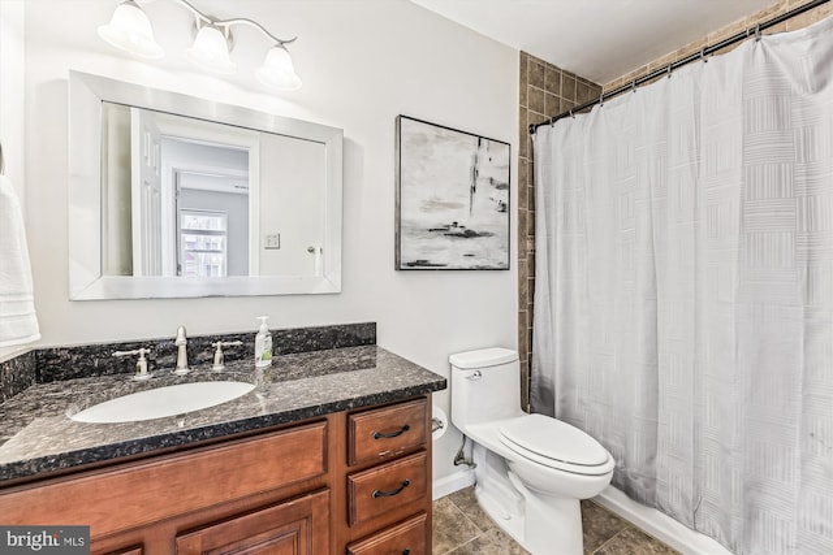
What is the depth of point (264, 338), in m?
1.250
